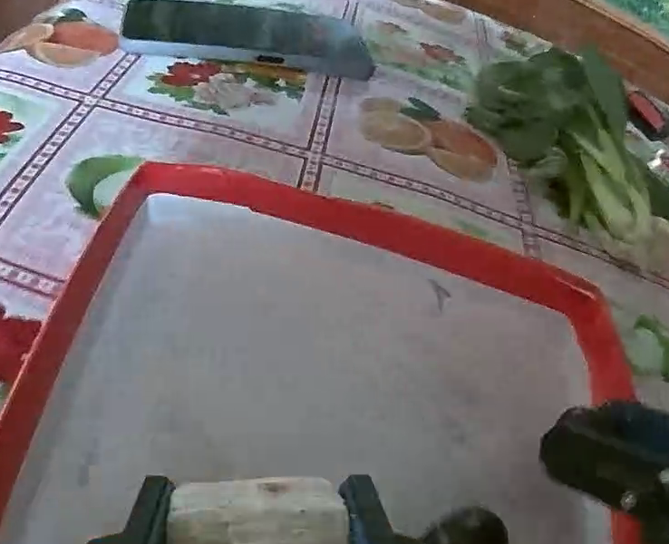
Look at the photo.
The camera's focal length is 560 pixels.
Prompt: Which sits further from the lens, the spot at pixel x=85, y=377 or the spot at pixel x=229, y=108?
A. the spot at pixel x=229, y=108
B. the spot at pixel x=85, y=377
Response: A

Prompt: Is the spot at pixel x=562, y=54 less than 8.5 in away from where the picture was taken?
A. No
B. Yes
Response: A

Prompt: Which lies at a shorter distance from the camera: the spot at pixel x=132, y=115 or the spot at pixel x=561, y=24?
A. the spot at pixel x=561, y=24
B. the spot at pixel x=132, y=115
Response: B

